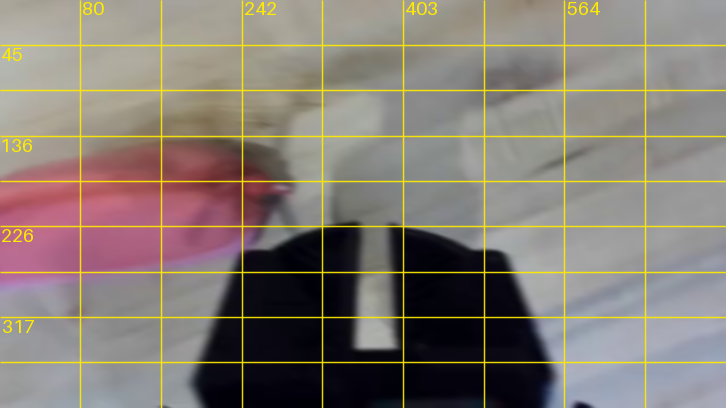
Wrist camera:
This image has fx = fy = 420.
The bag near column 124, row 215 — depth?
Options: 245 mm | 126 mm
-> 245 mm
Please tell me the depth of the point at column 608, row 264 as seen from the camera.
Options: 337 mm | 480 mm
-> 337 mm
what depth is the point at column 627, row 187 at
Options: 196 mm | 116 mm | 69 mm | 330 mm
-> 330 mm
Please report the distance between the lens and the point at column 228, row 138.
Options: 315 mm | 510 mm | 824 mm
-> 315 mm
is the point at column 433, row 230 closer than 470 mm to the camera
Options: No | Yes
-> Yes
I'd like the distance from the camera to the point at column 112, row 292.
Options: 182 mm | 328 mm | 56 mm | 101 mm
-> 328 mm
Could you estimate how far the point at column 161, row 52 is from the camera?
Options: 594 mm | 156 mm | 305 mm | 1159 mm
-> 305 mm
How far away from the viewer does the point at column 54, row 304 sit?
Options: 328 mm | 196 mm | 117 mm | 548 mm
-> 328 mm
